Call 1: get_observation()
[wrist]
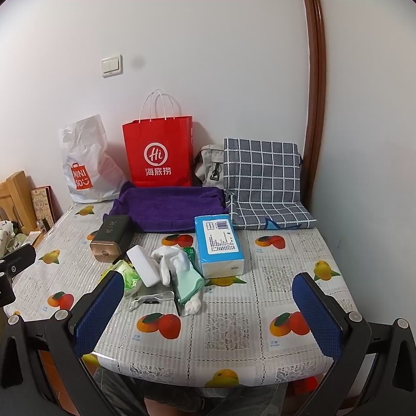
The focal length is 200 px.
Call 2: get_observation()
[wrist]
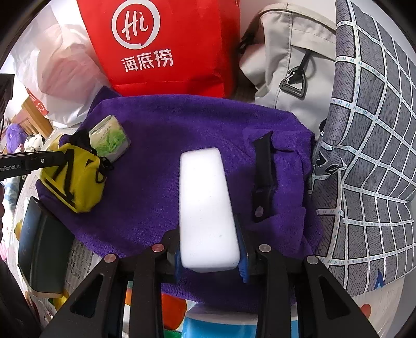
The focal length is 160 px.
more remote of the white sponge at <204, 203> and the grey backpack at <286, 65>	The grey backpack.
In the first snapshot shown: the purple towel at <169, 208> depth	648 mm.
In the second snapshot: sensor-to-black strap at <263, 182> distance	153 mm.
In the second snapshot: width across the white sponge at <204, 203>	31 mm.
